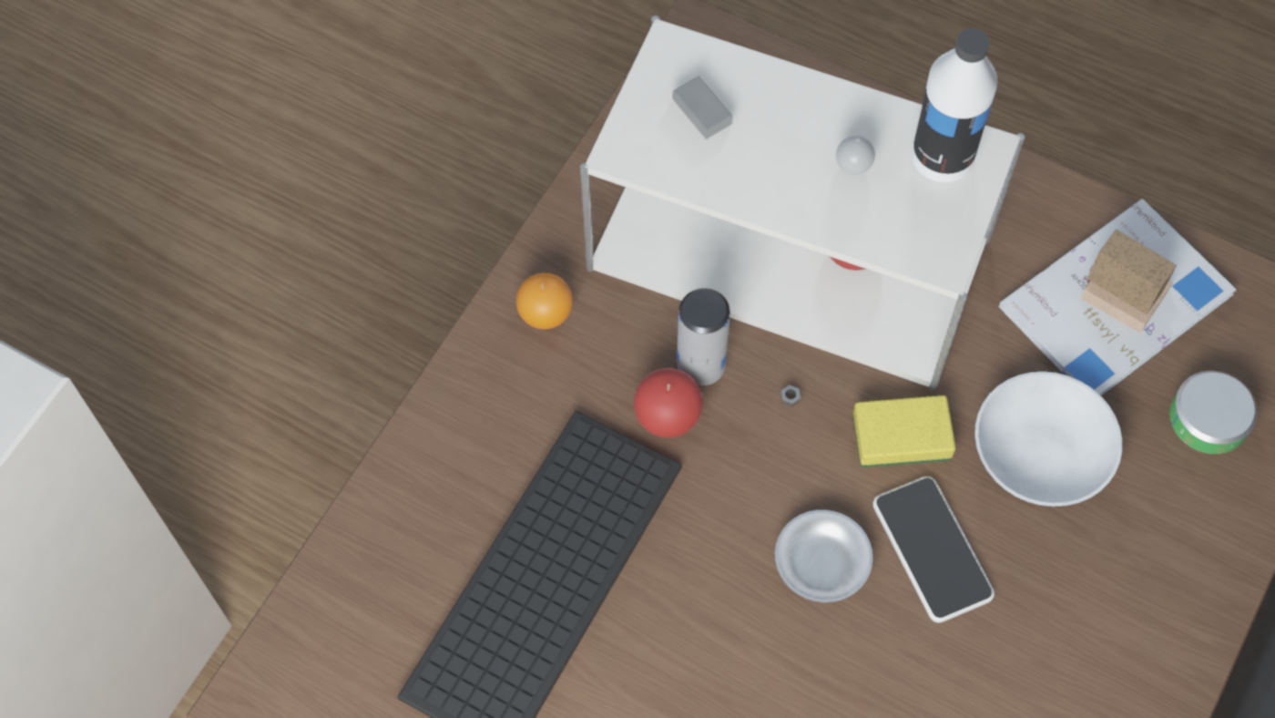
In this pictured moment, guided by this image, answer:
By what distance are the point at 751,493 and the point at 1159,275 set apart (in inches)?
19.28

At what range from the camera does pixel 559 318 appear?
2.01m

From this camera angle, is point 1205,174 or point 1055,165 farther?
point 1205,174

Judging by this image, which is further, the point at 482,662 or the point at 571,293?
the point at 571,293

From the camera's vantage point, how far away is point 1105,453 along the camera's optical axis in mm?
1953

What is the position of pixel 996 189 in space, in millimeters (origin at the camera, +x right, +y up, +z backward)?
(362, 170, -1869)

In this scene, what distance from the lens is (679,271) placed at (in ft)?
6.76

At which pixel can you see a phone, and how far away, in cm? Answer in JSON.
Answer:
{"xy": [933, 548], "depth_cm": 192.0}

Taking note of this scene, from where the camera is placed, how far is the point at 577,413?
1.98 m

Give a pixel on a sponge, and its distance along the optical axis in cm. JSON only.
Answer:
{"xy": [903, 431], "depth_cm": 195.5}

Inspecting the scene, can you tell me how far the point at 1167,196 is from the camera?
311.9cm

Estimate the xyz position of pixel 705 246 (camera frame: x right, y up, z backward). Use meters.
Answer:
(0.076, 0.126, -2.075)

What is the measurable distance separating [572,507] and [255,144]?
1.47 m

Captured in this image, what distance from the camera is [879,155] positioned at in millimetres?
1888

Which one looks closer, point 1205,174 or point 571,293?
point 571,293

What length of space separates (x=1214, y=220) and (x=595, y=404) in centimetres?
151.5

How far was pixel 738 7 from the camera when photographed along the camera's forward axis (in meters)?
3.29

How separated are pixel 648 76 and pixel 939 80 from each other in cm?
32.8

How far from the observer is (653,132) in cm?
190.2
